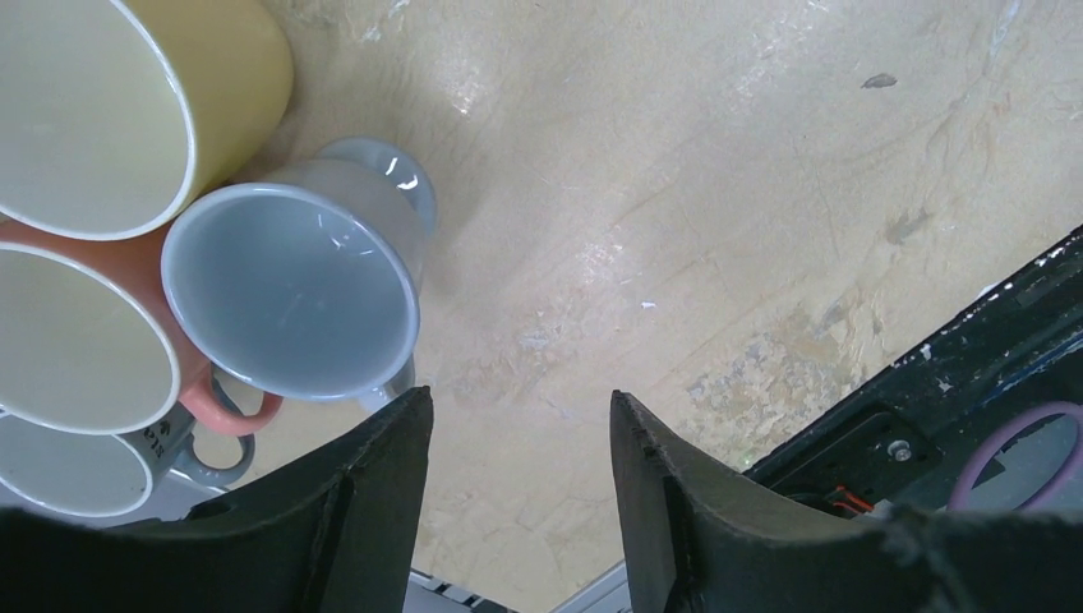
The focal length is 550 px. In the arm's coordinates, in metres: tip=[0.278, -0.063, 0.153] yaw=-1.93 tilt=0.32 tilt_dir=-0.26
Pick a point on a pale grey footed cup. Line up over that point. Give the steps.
Pale grey footed cup: at (295, 249)
Going straight down, the gripper lands at: (541, 216)
Offset right in the image ≈ -0.095 m
Offset up in the image ≈ 0.007 m (as if seen from straight overhead; perspective puts the point's pixel below the landing spot)
Image right, in the arm's axes = (cos(yaw), sin(yaw)) = (cos(-1.93), sin(-1.93)) = (-0.352, -0.936)
Image up, in the arm's axes = (-sin(yaw), cos(yaw)) = (0.936, -0.352)
Move = offset right · image right + offset up · image up = -0.095 · (-0.352, -0.936) + 0.007 · (0.936, -0.352) = (0.040, 0.086) m
New position = tip + move = (0.278, -0.063) + (0.040, 0.086) = (0.318, 0.023) m
Distance to move = √(0.040² + 0.086²) = 0.095 m
Lined up already (within 0.02 m)? 0.095 ≥ 0.02, so no
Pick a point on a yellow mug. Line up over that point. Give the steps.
Yellow mug: at (96, 175)
Going straight down, the gripper lands at: (541, 216)
Offset right in the image ≈ -0.138 m
Offset up in the image ≈ 0.045 m
Image right, in the arm's axes = (cos(yaw), sin(yaw)) = (cos(-1.93), sin(-1.93)) = (-0.352, -0.936)
Image up, in the arm's axes = (-sin(yaw), cos(yaw)) = (0.936, -0.352)
Move = offset right · image right + offset up · image up = -0.138 · (-0.352, -0.936) + 0.045 · (0.936, -0.352) = (0.091, 0.113) m
New position = tip + move = (0.278, -0.063) + (0.091, 0.113) = (0.369, 0.050) m
Distance to move = √(0.091² + 0.113²) = 0.145 m
Lined up already (within 0.02 m)? 0.145 ≥ 0.02, so no
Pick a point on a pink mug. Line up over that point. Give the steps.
Pink mug: at (102, 363)
Going straight down, the gripper lands at: (541, 216)
Offset right in the image ≈ -0.170 m
Offset up in the image ≈ -0.032 m
Image right, in the arm's axes = (cos(yaw), sin(yaw)) = (cos(-1.93), sin(-1.93)) = (-0.352, -0.936)
Image up, in the arm's axes = (-sin(yaw), cos(yaw)) = (0.936, -0.352)
Move = offset right · image right + offset up · image up = -0.170 · (-0.352, -0.936) + (-0.032) · (0.936, -0.352) = (0.030, 0.170) m
New position = tip + move = (0.278, -0.063) + (0.030, 0.170) = (0.308, 0.107) m
Distance to move = √(0.030² + 0.170²) = 0.173 m
Lined up already (within 0.02 m)? 0.173 ≥ 0.02, so no
